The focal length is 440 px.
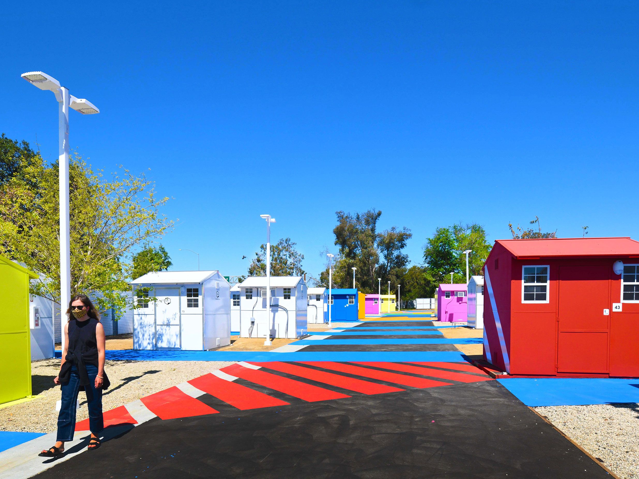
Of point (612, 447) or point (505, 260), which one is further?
point (505, 260)

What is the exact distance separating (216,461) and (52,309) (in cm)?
1513

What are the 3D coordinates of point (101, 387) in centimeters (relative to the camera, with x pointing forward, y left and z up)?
(576, 282, -192)

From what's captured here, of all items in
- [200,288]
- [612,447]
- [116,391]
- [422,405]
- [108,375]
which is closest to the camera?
[612,447]

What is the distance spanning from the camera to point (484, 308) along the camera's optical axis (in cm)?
1330

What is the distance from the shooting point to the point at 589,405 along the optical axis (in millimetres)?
7839

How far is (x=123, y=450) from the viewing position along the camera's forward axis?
580 centimetres

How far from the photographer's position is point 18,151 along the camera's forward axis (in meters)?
36.3

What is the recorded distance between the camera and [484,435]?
20.5 feet

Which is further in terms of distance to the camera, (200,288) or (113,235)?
(200,288)

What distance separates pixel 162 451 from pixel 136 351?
1303cm

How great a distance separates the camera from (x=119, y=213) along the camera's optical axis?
12.6 metres

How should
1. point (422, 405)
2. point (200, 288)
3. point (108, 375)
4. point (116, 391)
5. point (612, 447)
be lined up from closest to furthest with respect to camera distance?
point (612, 447) → point (422, 405) → point (116, 391) → point (108, 375) → point (200, 288)

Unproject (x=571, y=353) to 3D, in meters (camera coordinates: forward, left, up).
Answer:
(10.49, -6.04, -2.73)

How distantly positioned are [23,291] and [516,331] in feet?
36.2

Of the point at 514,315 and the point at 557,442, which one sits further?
the point at 514,315

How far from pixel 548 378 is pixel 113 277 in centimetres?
1139

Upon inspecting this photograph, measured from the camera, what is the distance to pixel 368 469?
201 inches

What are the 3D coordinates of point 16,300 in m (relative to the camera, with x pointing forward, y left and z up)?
(8.87, 6.03, -1.22)

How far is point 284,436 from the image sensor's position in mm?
6339

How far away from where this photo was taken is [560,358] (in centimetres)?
1052

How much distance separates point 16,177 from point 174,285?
6.81m

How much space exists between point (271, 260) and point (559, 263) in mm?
67189
